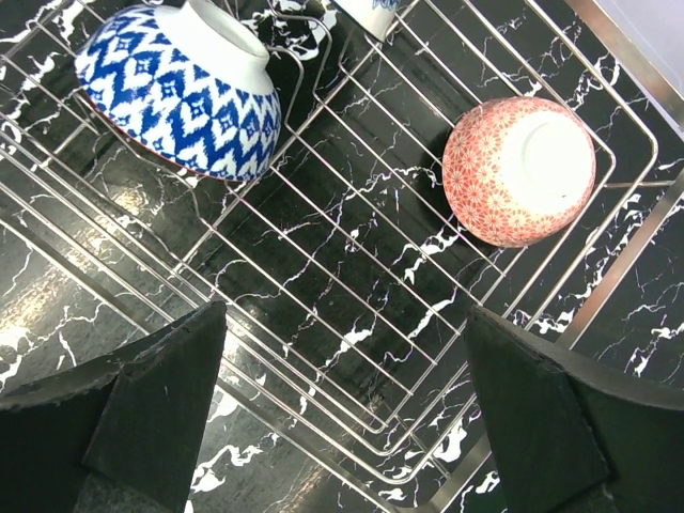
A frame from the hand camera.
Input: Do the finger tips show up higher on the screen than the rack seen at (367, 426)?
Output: yes
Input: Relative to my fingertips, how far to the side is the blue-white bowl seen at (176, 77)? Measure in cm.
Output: left by 7.8 cm
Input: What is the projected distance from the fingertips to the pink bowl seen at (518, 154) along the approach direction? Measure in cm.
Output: approximately 14.9 cm
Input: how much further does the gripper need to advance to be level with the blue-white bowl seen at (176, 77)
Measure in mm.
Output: approximately 112 mm
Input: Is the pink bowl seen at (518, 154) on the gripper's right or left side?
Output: right
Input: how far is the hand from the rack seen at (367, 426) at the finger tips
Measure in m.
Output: approximately 0.225 m
